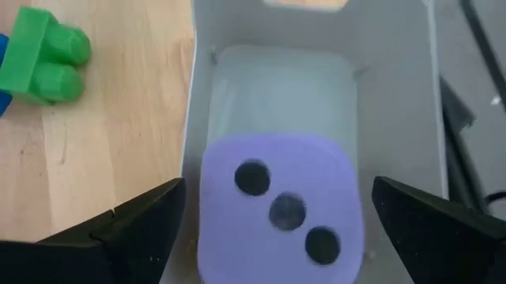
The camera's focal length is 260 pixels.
Suppose the purple dotted die at <281, 225> gets carried past the green block at <48, 47> to its far side. Would it go right or left across the image? left
Would a gripper moving from the purple dotted die at <281, 225> to the blue block at <5, 98> need to go rightward in the frame? no
Which side of the photo, bottom or top, should a crop start from so that the green block at <48, 47> disappears before the blue block at <5, 98>? top
Compared with the green block at <48, 47>, does the purple dotted die at <281, 225> need the focus ring turned more toward minimum focus? yes
Would the camera flash's light be stronger by the time it reached the blue block at <5, 98> than at the purple dotted die at <281, 225>? no
